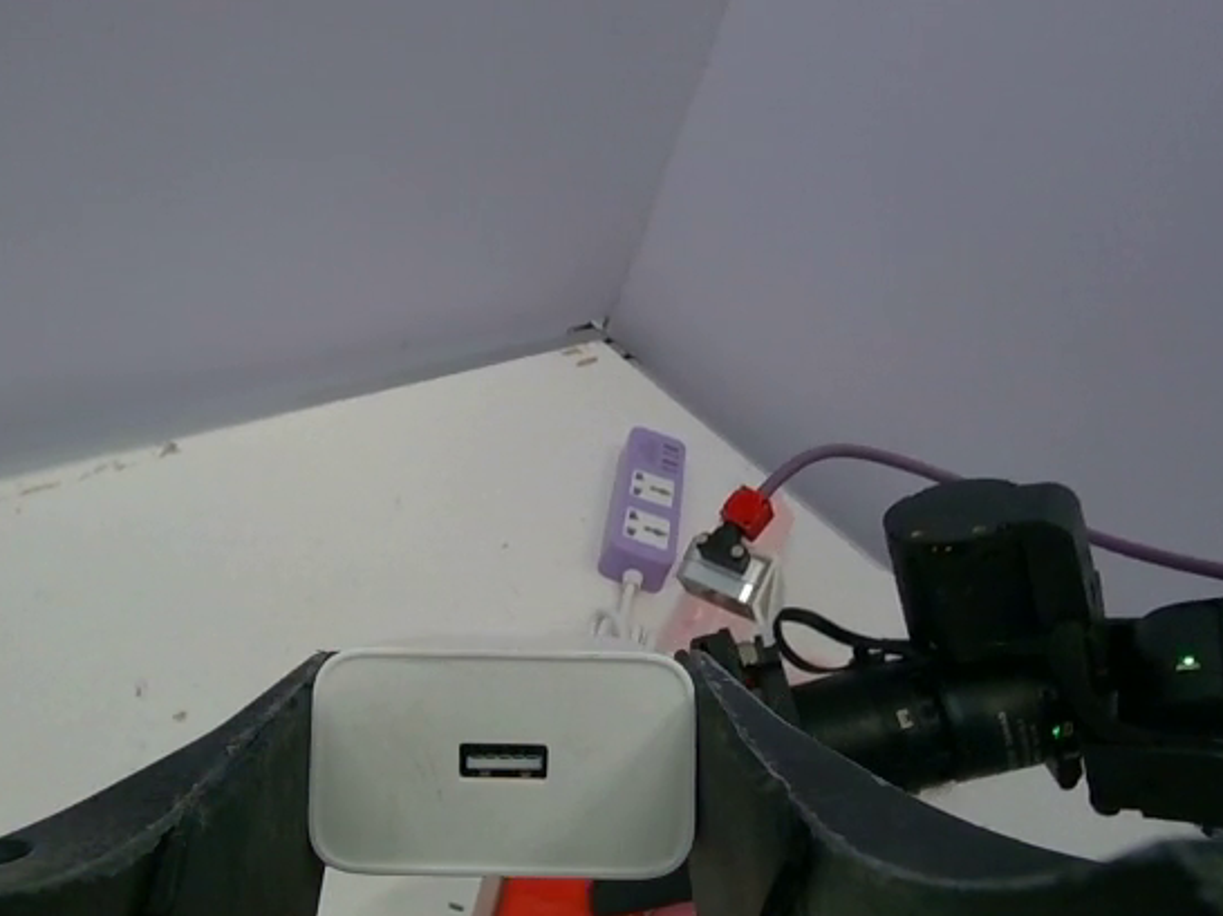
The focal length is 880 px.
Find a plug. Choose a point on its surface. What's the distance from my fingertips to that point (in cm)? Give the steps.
Where the fingertips would meet: at (515, 669), depth: about 14.8 cm
Plug: at (505, 760), depth: about 12.1 cm
Ahead = object depth - fingertip depth = 12.1 - 14.8 = -2.7 cm
Right of the fingertips: about 0.0 cm
Down from the fingertips: about 0.8 cm
Total distance = sqrt(ahead^2 + right^2 + down^2) = sqrt((-2.7)^2 + 0.0^2 + 0.8^2) = 2.8 cm
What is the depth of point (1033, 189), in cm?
62.8
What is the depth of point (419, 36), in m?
0.56
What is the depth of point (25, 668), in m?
0.45
